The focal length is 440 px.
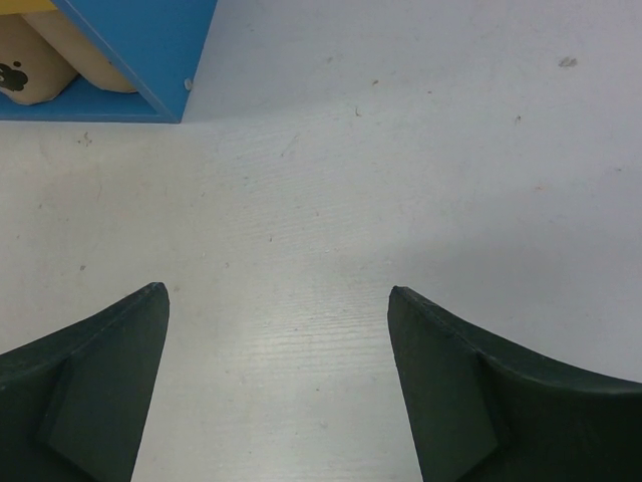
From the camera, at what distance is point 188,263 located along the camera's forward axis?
32.8 cm

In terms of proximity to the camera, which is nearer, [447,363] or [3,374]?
[3,374]

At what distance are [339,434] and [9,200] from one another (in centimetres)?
36.8

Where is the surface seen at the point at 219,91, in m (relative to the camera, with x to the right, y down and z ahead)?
(-0.089, -0.130, 0.372)

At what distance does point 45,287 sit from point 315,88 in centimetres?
28.1

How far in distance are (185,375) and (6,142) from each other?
1.048 ft

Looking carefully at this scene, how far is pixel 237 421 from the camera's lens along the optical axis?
0.933ft

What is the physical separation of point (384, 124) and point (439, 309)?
0.234 metres

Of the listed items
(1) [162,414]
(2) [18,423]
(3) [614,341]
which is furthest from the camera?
(1) [162,414]

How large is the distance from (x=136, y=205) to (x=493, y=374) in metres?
0.337

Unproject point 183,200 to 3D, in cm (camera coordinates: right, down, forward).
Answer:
(-11.3, -3.3, 34.7)

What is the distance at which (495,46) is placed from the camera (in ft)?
1.077

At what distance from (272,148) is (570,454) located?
30.9cm

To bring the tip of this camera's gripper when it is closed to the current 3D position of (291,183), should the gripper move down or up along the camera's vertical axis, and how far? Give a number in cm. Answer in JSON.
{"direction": "up", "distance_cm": 6.2}

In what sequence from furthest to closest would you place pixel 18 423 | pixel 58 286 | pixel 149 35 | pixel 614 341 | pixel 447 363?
pixel 58 286
pixel 149 35
pixel 614 341
pixel 447 363
pixel 18 423

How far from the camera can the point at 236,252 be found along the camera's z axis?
12.69 inches

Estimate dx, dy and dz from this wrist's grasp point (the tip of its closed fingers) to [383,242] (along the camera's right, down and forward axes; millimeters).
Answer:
(57, -17, 152)

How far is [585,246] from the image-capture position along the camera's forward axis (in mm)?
273

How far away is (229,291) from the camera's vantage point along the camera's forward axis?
0.314 m

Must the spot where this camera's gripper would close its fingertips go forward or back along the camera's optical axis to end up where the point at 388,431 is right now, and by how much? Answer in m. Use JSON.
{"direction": "forward", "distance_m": 0.116}

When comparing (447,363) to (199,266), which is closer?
(447,363)

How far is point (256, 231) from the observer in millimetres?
324

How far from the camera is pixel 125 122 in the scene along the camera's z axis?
1.263 ft

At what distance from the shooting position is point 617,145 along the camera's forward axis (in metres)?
0.288

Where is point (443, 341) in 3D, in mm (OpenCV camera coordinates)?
(28, 23, 102)

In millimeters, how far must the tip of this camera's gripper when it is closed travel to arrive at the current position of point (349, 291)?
151

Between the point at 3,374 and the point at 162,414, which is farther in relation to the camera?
the point at 162,414
